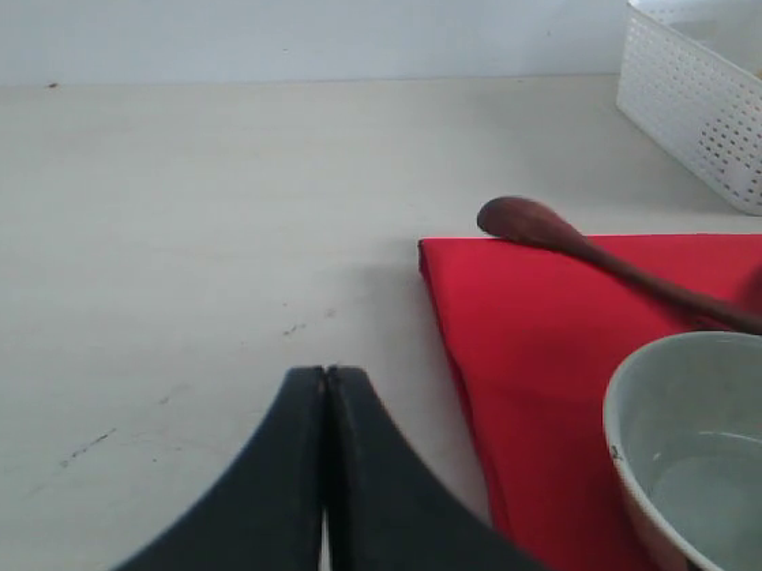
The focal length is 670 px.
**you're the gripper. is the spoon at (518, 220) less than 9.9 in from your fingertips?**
No

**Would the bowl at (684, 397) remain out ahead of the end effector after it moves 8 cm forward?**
Yes

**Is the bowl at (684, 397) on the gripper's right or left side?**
Right

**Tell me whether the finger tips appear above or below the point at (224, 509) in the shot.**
Above

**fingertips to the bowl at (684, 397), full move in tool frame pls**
Right: 6.1 in / down: 3.8 in / forward: 6.0 in

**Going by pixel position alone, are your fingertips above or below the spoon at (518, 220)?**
Below

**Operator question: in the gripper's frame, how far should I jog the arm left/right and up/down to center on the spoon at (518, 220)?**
Right: 4.7 in / down: 2.5 in

